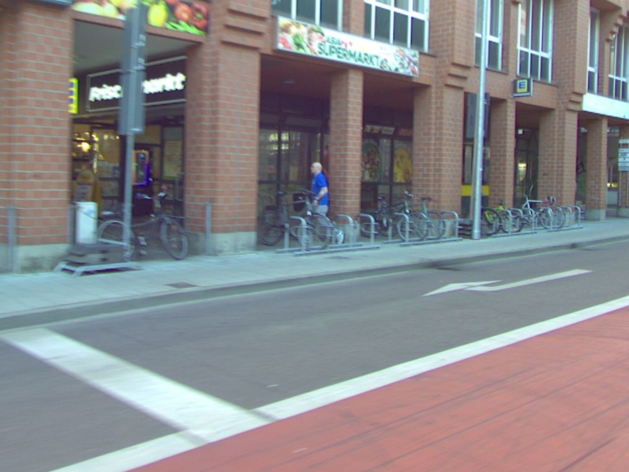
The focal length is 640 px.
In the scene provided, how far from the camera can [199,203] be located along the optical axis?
1130 cm

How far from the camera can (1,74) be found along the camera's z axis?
27.6 ft

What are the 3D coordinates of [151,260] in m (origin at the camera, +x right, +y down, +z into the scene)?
(-2.62, 0.40, 10.18)

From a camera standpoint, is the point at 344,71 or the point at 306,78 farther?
the point at 306,78

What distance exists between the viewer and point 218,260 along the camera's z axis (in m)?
10.5

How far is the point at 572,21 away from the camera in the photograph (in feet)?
72.6

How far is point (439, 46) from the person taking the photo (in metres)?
16.7

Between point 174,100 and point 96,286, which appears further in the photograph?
point 174,100

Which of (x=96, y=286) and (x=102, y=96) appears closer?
(x=96, y=286)

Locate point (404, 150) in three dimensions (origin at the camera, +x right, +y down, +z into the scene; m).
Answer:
(3.02, -2.88, 23.19)

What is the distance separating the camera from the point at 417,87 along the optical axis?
17.0 metres

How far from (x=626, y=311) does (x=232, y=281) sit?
187 inches

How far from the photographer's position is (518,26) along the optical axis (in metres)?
19.9

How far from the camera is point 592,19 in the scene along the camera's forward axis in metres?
22.8

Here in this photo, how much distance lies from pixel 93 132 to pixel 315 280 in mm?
9450

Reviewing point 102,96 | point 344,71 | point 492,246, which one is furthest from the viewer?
point 492,246

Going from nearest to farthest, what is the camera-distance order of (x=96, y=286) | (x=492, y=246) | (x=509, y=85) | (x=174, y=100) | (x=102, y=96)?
(x=96, y=286)
(x=174, y=100)
(x=102, y=96)
(x=492, y=246)
(x=509, y=85)

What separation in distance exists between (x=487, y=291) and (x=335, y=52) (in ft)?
19.8

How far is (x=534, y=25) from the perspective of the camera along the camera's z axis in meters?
21.4

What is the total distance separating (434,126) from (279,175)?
7061 mm

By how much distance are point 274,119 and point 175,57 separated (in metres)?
6.52

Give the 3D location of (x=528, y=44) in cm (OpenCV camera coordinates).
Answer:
(713, -632, 2342)

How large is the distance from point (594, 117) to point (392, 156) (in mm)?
8337
